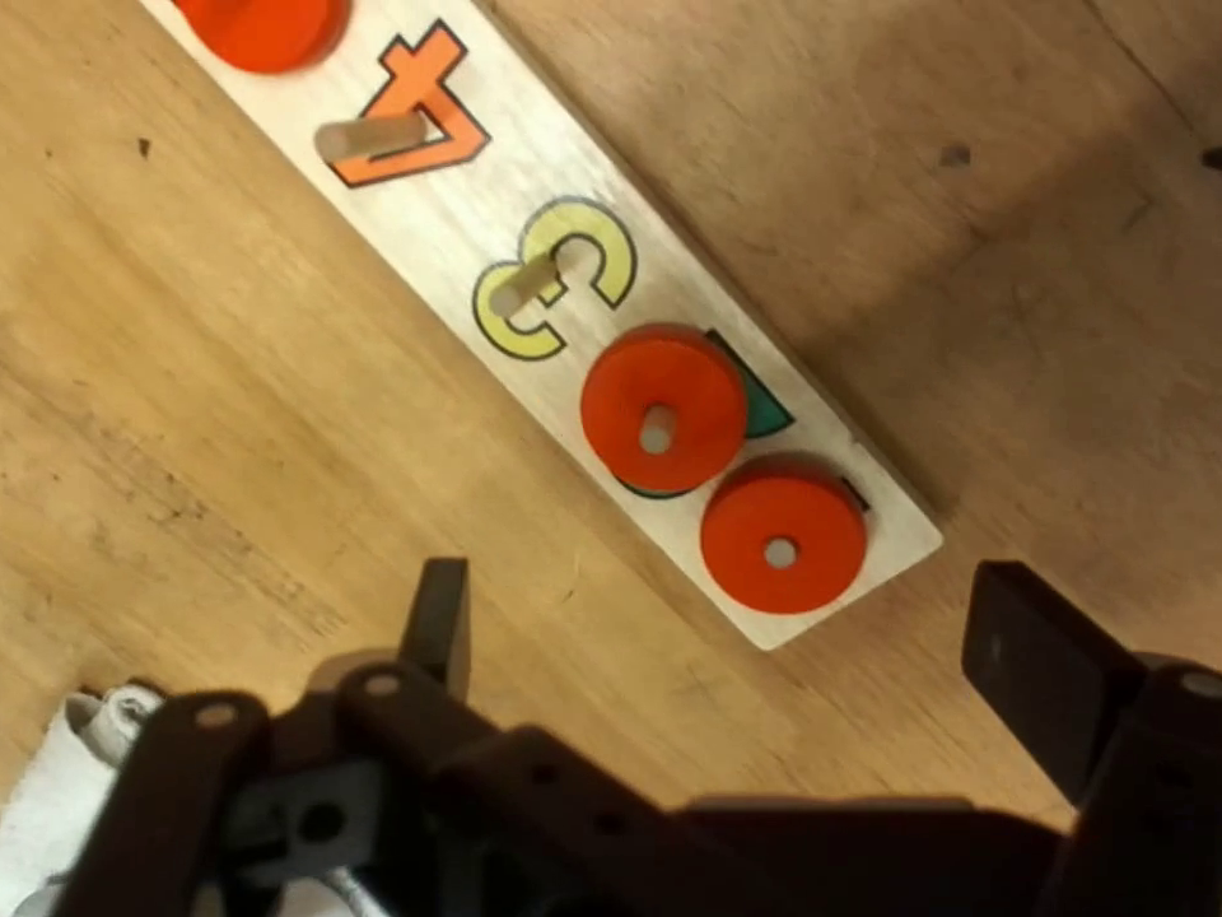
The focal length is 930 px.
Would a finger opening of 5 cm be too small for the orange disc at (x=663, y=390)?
No
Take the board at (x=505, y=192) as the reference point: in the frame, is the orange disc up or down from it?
Down
